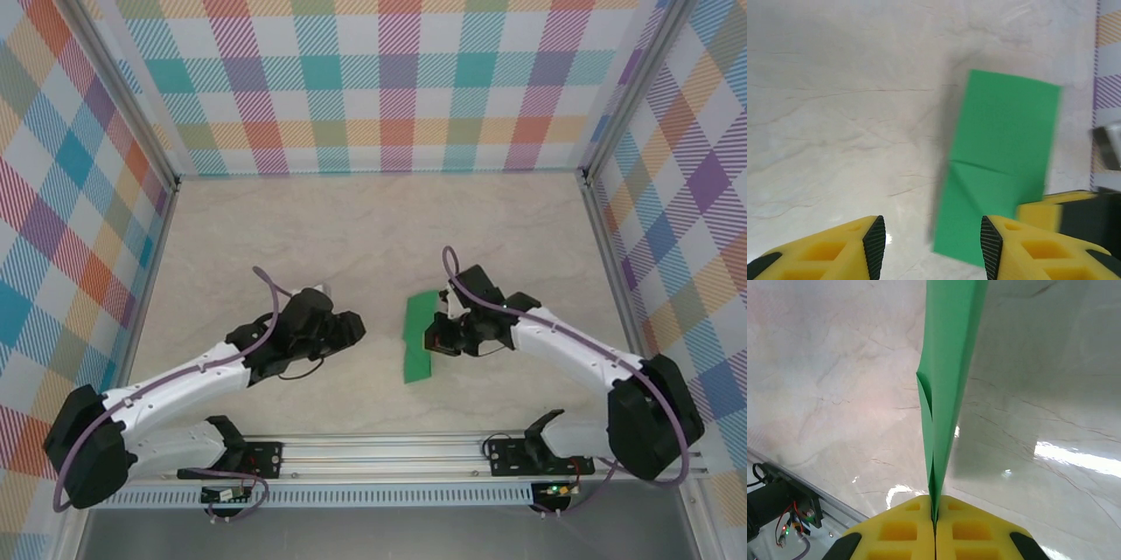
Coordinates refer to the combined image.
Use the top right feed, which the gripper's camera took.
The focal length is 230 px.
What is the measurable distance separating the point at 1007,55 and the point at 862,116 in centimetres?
24.2

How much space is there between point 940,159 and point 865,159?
8.8 centimetres

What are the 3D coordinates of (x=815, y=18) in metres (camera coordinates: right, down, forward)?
(-0.089, -0.095, 0.175)

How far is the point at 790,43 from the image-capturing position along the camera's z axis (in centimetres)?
16.5

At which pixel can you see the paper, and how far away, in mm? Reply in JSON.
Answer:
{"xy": [998, 164], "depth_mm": 219}

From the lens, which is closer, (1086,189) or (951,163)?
(951,163)

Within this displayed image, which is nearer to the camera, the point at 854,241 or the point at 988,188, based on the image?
the point at 854,241

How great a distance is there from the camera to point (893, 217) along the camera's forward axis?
0.721 feet

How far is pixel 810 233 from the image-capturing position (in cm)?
17.5

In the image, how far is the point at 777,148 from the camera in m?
0.161

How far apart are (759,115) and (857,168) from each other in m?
0.080

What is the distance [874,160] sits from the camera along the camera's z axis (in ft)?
0.678

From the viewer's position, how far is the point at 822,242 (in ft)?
0.227

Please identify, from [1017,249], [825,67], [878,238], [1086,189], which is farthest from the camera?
[1086,189]

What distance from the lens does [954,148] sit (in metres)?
0.227

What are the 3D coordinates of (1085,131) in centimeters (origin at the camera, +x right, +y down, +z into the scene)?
(36.9, -2.3, 54.1)

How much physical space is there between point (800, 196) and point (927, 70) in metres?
0.166

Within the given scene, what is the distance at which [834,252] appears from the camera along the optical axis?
7.0cm
